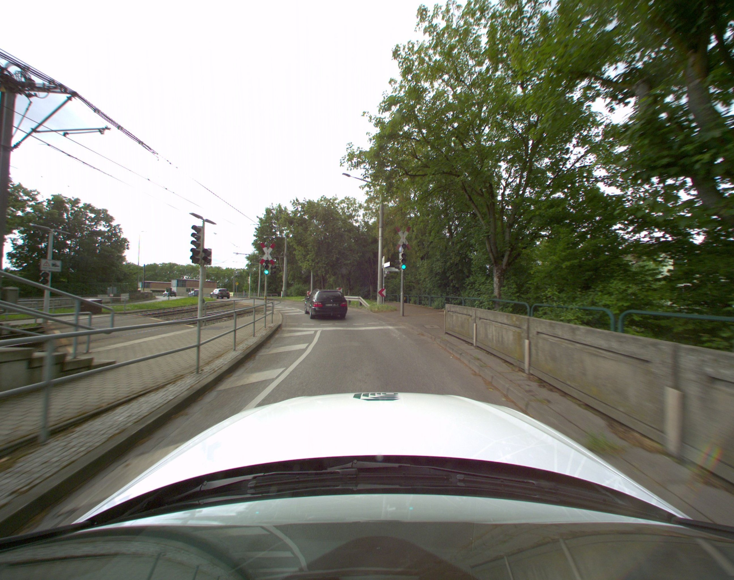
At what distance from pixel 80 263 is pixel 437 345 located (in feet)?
118

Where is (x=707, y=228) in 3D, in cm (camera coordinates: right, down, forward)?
(484, -86, 396)

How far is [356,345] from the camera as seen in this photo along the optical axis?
743 centimetres

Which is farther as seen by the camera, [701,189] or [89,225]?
[89,225]

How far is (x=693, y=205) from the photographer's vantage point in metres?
4.19

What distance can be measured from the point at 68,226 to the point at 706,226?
128 ft

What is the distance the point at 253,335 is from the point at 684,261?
1068 cm

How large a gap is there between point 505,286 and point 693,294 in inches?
288

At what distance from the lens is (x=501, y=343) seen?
5.06 meters

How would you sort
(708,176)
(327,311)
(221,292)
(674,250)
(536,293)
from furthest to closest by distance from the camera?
(221,292), (327,311), (536,293), (674,250), (708,176)

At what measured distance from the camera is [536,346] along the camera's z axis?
4.07 metres

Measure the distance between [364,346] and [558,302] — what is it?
17.6 feet

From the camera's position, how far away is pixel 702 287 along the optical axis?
5.45m

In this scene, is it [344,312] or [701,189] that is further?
[344,312]

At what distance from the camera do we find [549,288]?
8807 mm

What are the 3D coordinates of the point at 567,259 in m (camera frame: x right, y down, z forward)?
(5.34, -0.77, 7.49)

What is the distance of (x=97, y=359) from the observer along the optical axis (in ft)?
15.2

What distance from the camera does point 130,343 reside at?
7090mm

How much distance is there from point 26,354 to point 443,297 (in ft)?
57.6

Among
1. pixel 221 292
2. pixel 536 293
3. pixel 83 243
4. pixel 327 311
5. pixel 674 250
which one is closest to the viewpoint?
pixel 674 250

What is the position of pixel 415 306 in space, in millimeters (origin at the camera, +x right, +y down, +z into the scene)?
(3253, 1361, 20765)

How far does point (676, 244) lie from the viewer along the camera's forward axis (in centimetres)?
746

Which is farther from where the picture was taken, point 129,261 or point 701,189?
point 129,261
